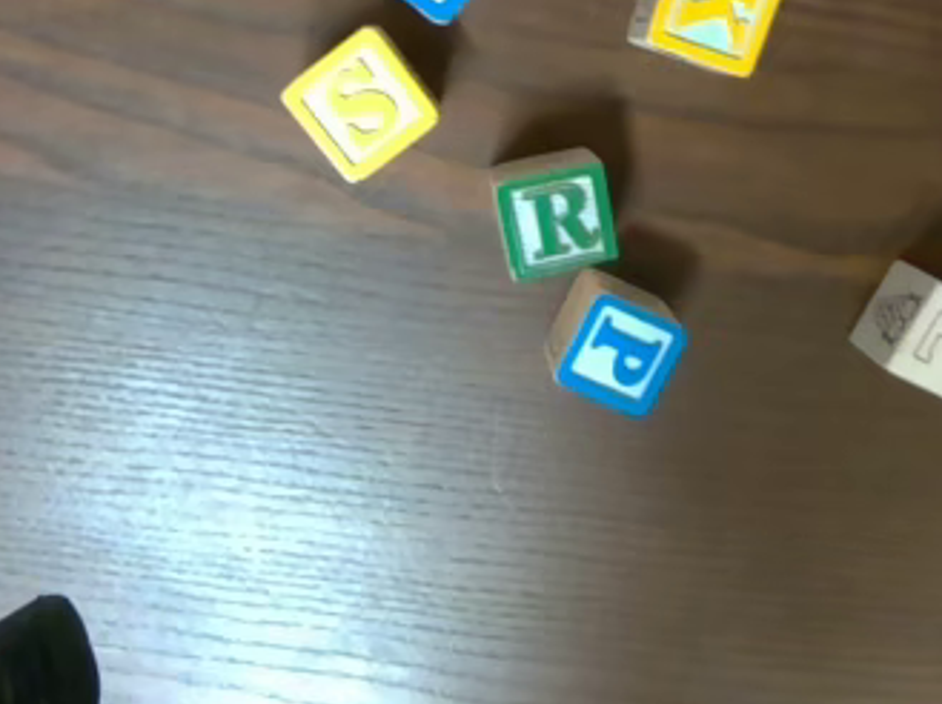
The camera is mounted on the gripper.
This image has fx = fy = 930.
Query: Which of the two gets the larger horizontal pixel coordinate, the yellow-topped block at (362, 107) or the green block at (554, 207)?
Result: the green block
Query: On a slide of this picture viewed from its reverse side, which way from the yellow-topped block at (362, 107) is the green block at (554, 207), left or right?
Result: left
